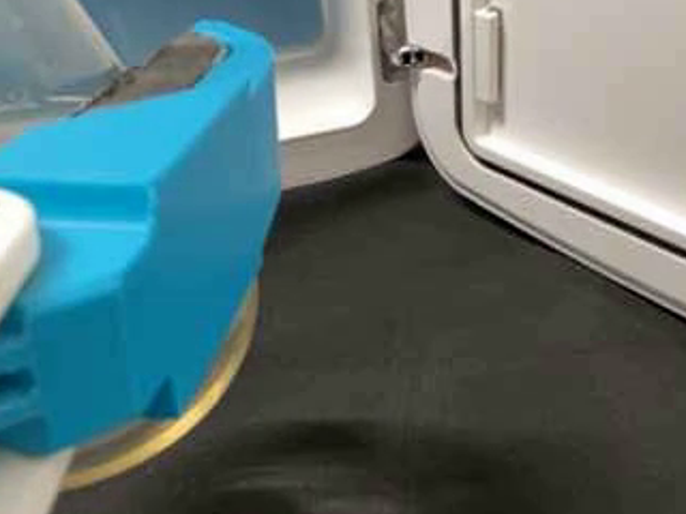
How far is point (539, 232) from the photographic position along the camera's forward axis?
0.340 meters

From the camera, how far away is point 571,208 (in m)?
0.319

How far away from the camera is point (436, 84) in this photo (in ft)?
1.136

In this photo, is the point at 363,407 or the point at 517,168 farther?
the point at 517,168

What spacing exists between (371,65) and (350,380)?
132mm

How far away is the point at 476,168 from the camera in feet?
1.147

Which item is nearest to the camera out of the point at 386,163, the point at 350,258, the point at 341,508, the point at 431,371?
the point at 341,508

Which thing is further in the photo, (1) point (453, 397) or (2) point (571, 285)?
(2) point (571, 285)

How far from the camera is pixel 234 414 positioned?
0.297 metres

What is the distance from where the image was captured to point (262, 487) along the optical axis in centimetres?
27.3

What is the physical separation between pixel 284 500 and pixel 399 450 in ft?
0.120

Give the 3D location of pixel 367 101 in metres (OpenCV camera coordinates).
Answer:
(0.010, -0.063, 0.377)

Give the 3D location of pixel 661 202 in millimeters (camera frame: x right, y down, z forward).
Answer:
(101, -17, 291)

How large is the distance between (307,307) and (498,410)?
0.272ft

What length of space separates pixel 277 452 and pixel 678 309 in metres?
0.138

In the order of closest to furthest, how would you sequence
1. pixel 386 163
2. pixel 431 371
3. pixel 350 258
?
pixel 431 371
pixel 350 258
pixel 386 163

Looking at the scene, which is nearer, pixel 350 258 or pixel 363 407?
pixel 363 407

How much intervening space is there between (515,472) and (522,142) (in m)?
0.123

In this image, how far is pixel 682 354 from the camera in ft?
0.959

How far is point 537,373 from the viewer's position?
29.4 centimetres

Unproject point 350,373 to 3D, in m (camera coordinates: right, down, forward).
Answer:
(0.003, 0.038, 0.304)

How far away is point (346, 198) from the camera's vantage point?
0.384m

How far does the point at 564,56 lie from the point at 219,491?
0.567 ft
